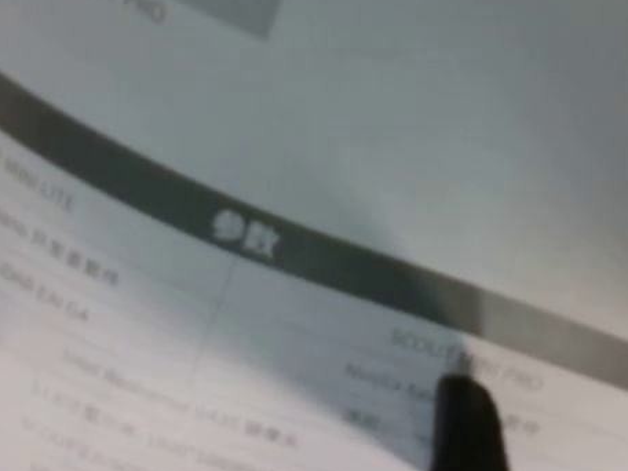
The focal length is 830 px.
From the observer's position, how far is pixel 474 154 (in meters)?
0.109

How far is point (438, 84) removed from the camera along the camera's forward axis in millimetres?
106

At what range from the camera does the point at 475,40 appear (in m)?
0.104

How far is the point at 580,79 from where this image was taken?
0.105 metres

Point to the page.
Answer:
[299, 105]

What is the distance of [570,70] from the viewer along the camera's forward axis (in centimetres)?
10.4

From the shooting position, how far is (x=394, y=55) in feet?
0.345

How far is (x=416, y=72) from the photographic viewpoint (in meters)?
0.106
